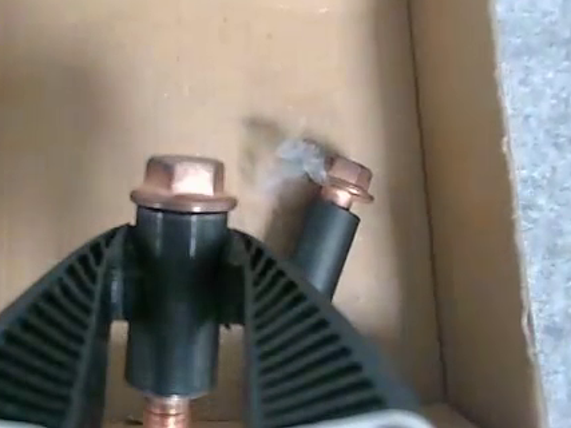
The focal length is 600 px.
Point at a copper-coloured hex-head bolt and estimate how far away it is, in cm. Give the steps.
Pixel: (179, 183)
Edge pixels: (183, 155), (183, 211)
Span in pixels = 211 − 155 = 56 px
True span ≈ 1.1 cm
Depth = focal length × true span ÷ span in pixels = 600 × 1.1 ÷ 56 = 11.8 cm
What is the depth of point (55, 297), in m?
0.098
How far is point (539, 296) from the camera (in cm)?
19.7
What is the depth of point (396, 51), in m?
0.213
